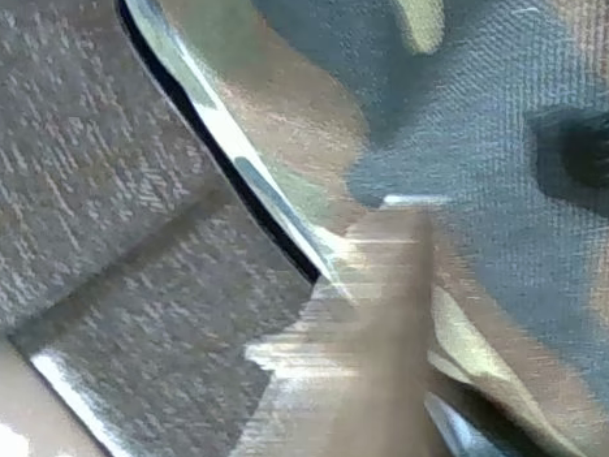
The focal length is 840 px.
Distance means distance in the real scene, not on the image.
How far are the spot at (29, 357) and the spot at (186, 331) from each other? No need to be exact. Reply in plain English.

I'd say 4 inches.

What's the depth of the spot at (59, 54) in this frame? No need to be exact. Reply in plain English.

Roughly 27 inches from the viewpoint.

What's the length of the vector from the spot at (176, 410) to the spot at (74, 277)? No need to be exact. Reply in plain English.

Around 5 inches, point to point.

What's the depth to the spot at (176, 410)? No need to be exact. Reply in plain English.

I'd say 28 inches.

